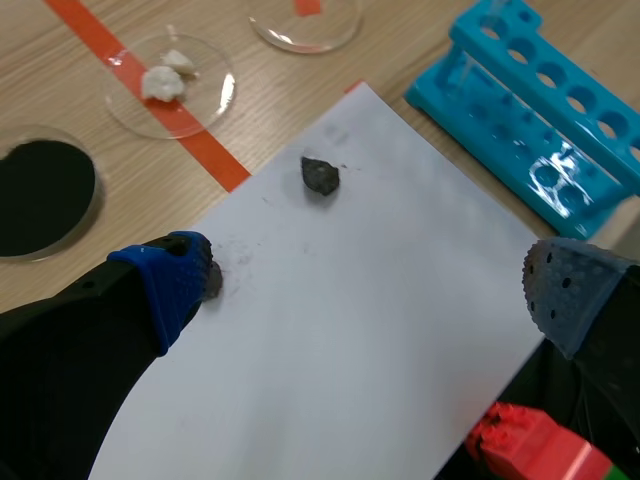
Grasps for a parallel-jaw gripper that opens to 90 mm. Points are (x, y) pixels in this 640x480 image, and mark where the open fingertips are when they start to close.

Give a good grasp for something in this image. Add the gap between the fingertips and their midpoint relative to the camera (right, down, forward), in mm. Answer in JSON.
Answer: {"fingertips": [[145, 67], [198, 99]], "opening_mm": 47, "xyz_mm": [-107, -116, 275]}

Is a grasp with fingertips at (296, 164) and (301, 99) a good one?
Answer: No

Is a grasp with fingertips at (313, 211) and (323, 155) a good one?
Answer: Yes

